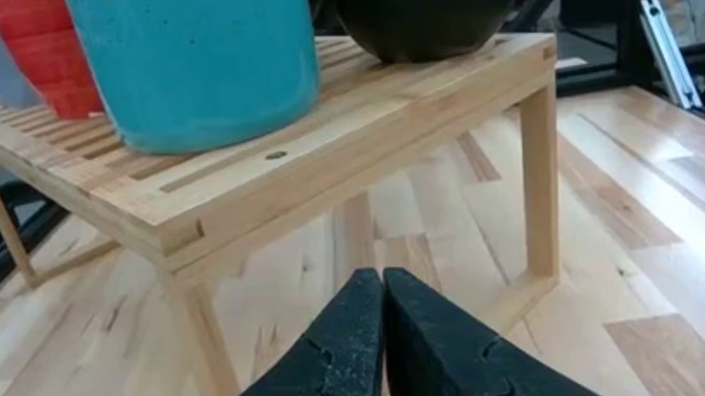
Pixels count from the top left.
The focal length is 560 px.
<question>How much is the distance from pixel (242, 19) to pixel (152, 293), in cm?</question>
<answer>About 31.5 cm.</answer>
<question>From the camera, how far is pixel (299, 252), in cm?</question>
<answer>About 46.6 cm.</answer>
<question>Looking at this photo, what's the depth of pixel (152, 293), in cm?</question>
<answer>45.6 cm, roughly.</answer>
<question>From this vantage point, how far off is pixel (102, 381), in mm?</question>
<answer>About 364 mm from the camera.</answer>
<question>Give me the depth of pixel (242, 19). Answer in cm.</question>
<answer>I'd say 20.7 cm.</answer>
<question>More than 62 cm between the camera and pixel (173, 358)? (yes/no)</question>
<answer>No.</answer>
